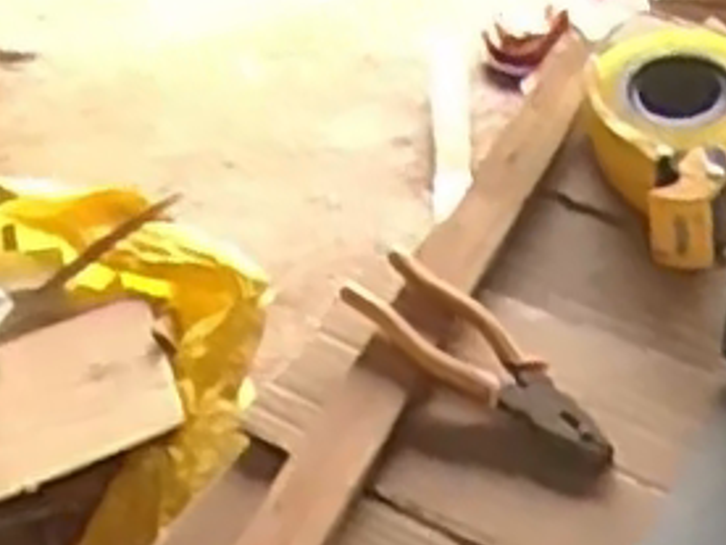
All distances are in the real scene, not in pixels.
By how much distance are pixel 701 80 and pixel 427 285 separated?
23.4cm

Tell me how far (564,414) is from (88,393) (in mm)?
325

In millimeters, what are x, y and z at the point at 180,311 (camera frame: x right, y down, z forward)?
(-120, 25, 1063)

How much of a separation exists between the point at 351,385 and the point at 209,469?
0.357 ft

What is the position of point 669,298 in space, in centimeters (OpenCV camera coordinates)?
(19.2, 1.7, 94.7)

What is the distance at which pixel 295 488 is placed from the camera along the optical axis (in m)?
0.877

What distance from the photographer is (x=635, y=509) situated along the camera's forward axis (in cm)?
83.1

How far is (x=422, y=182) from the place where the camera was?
2148 millimetres

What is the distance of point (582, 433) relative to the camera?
2.820 feet

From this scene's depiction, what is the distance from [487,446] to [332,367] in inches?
4.41

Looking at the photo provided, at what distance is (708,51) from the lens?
3.310 ft

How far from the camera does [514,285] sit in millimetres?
969

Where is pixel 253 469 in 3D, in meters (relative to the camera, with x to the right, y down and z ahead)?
(-0.060, 0.112, 0.911)

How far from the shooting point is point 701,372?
2.892 feet

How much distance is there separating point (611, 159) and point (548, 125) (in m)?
0.047

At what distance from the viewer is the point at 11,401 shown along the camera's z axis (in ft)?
3.359

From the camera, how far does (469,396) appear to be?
0.893m

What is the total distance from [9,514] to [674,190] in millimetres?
436
